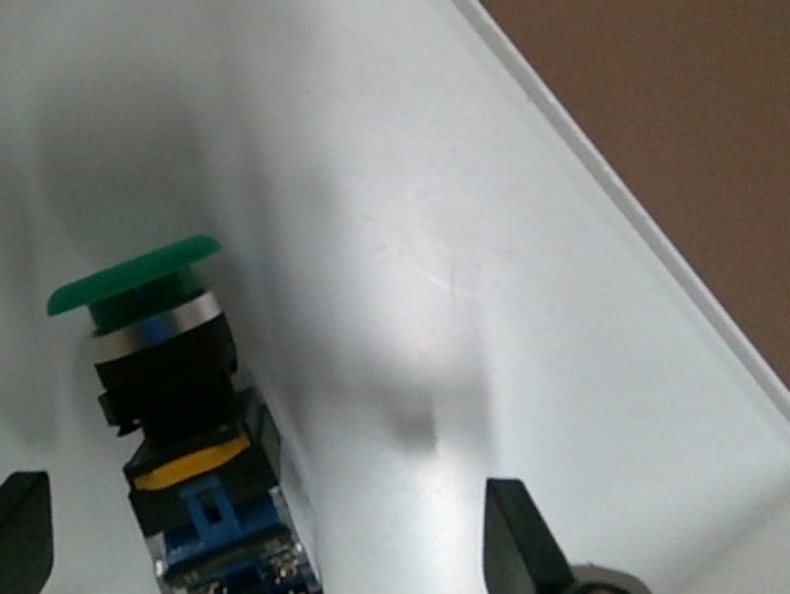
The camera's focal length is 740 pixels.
Question: For a straight-on approach to the button at pixel (174,413), what lateral and vertical repositioning does the gripper need first, in centimetres? A rough figure will do.
Answer: Left: 2 cm / up: 2 cm.

